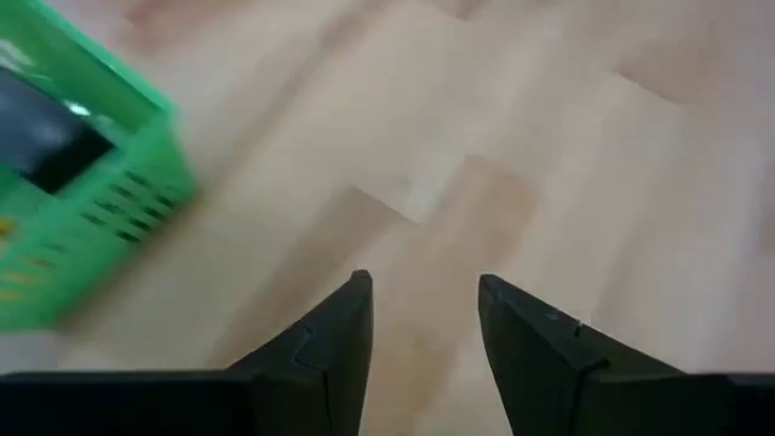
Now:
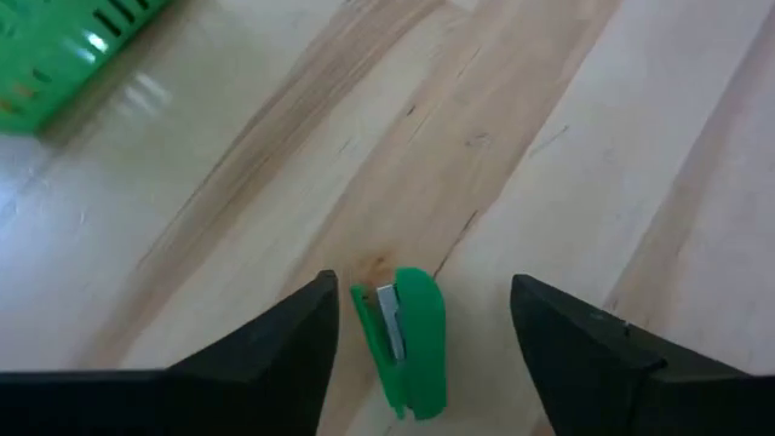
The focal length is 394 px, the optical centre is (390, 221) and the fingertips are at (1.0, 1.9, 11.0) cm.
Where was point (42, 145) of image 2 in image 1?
[61, 335]
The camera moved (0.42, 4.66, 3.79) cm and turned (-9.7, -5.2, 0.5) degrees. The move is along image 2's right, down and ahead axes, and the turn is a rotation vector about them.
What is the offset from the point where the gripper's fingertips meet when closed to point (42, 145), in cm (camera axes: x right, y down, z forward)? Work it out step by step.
Match in image 1: (61, 335)
Lens distortion: small
Without the rotation = (61, 335) rotated by (9.7, 5.2, -0.5) degrees = (127, 263)
Parallax in y = 263 - 145 = 118 px
Pixels from centre = 263 - 221 = 42 px
Depth = (focal length × move down - pixels from centre × move ahead) / parallax = (394 × 4.66 - 42 × 3.79) / 118 = (1836.04 - 159.18) / 118 = 1676.86 / 118 = 14.2 cm
Right of the camera ≈ -12.7 cm
Down from the camera ≈ -2.8 cm
Offset = (right, down, depth) - fingertips = (-12.7, -2.8, 14.2) - (1.0, 1.9, 11.0) = (-13.7, -4.7, 3.2) cm
Between the fingers? no
